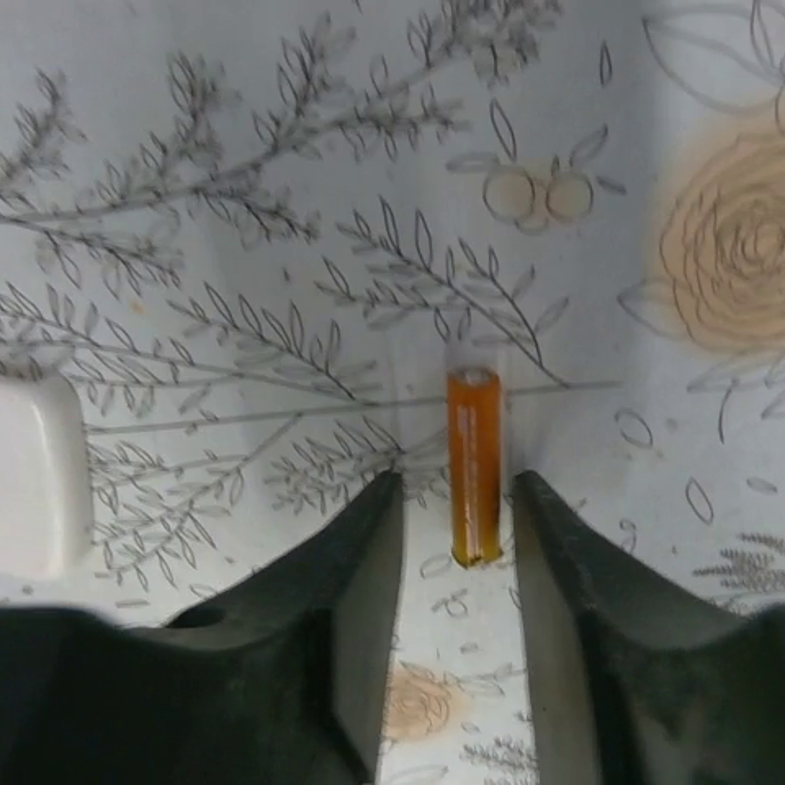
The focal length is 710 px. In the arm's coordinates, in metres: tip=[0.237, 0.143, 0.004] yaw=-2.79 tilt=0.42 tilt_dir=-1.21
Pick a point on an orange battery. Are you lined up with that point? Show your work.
Orange battery: pixel (471, 383)
Where the gripper would land: (457, 487)
Gap right in the image: about 0.004 m
Gap up in the image: about 0.025 m
Image right, in the arm's axes = (cos(yaw), sin(yaw)) = (cos(-2.79), sin(-2.79)) = (-0.939, -0.344)
Image up, in the arm's axes = (-sin(yaw), cos(yaw)) = (0.344, -0.939)
Move = gap right * image right + gap up * image up = 0.004 * (-0.939, -0.344) + 0.025 * (0.344, -0.939) = (0.005, -0.025) m
New position = tip + move = (0.237, 0.143) + (0.005, -0.025) = (0.242, 0.118) m
Length of the move = sqrt(0.005^2 + (-0.025)^2) = 0.025 m
Lined up (within 0.02 m)? 0.025 >= 0.02, so no
